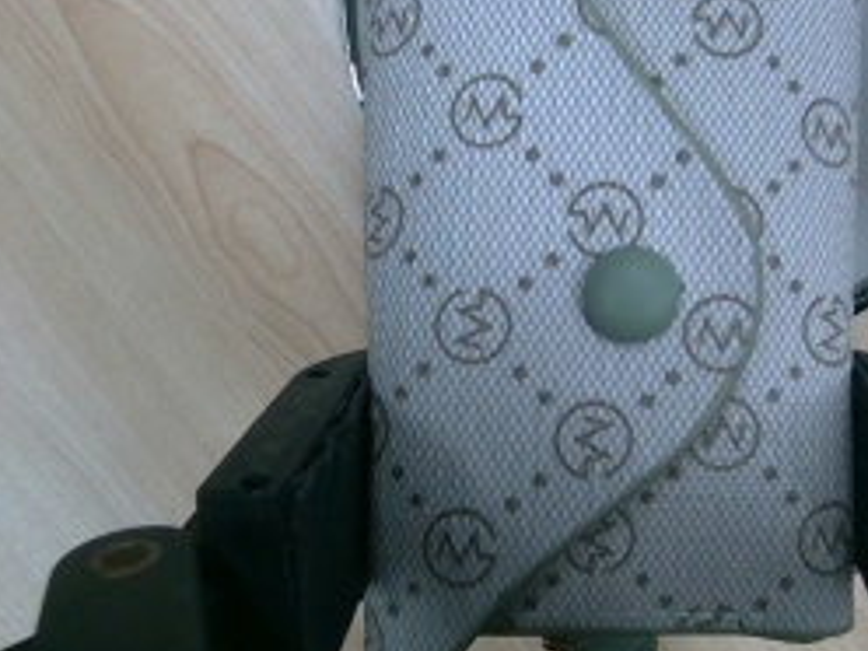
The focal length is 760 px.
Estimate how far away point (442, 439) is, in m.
0.085
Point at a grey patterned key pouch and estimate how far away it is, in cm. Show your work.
Position in the image: (610, 264)
Endpoints: (369, 311), (848, 311)
Size in pixels = 848 - 369 = 479 px
Actual size ~ 5.5 cm
Distance from the camera = focal length * actual size / size in pixels = 760 * 5.5 / 479 = 8.7 cm
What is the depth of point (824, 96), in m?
0.086
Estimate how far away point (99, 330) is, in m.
0.209
